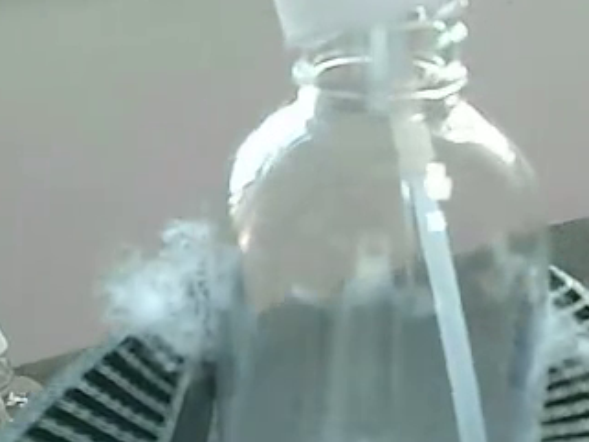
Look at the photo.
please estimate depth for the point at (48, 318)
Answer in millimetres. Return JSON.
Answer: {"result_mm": 475}
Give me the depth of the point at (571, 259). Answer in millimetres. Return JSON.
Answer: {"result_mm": 492}
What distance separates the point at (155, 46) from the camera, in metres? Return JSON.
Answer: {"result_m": 0.442}
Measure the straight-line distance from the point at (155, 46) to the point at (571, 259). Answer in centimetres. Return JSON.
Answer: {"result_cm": 27.0}
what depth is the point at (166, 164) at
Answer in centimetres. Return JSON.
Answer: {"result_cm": 46.5}
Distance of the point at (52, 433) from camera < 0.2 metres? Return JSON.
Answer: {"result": true}
